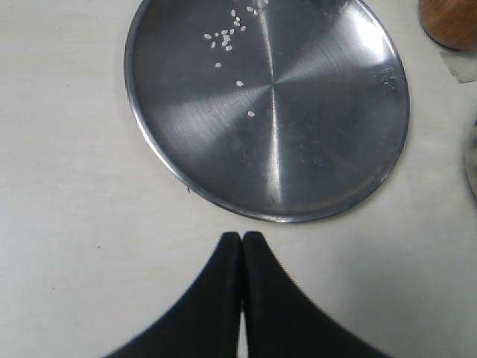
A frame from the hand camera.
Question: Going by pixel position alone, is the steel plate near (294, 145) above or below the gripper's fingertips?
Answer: above

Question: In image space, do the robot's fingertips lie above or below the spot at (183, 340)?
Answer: above

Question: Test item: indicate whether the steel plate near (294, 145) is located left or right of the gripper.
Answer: right

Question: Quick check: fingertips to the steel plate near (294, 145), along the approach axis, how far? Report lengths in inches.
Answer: 5.5 inches

